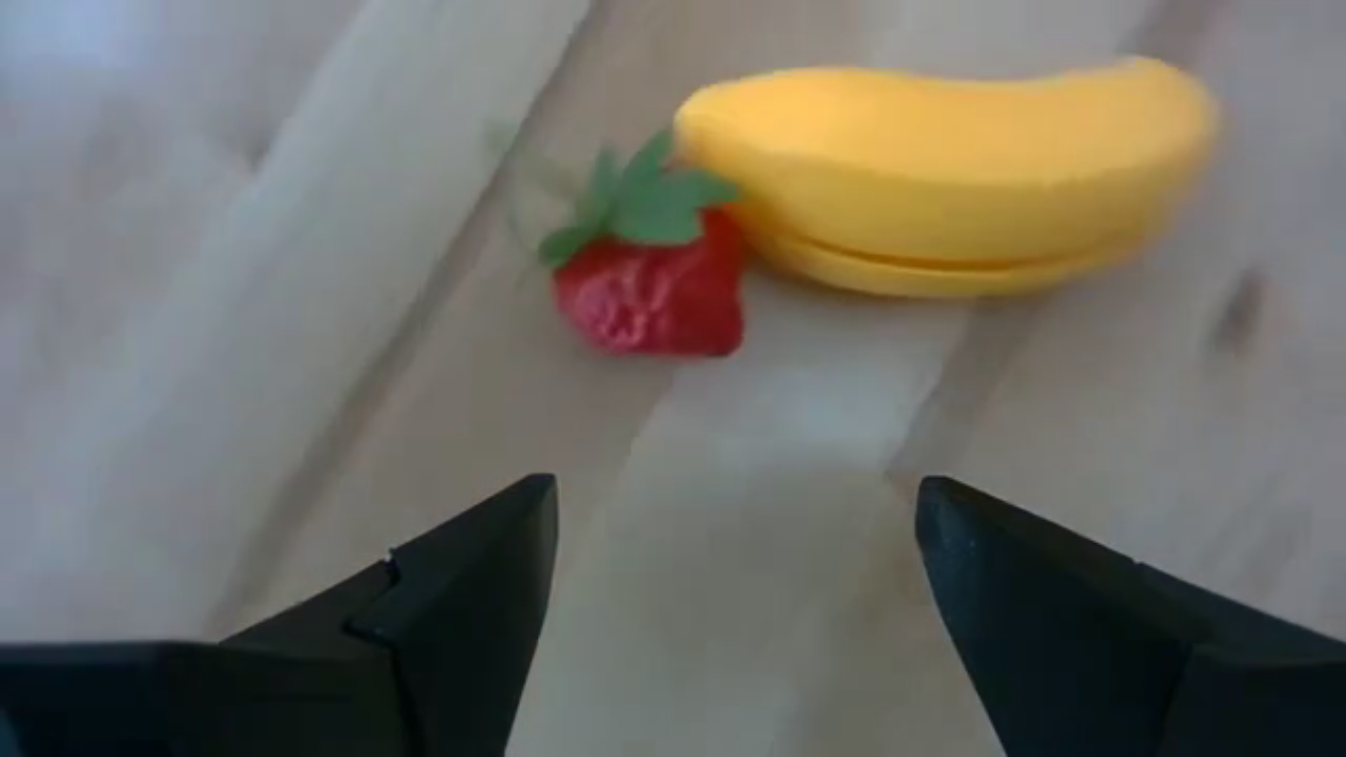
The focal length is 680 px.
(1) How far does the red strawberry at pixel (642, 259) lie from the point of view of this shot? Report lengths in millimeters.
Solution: 102 mm
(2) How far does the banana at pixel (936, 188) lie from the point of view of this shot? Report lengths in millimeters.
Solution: 104 mm
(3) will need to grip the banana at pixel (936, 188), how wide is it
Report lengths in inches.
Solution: 1.4 in
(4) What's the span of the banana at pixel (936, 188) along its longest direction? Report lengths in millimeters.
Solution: 77 mm
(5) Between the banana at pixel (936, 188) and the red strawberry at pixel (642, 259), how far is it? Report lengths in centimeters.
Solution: 4.6 cm
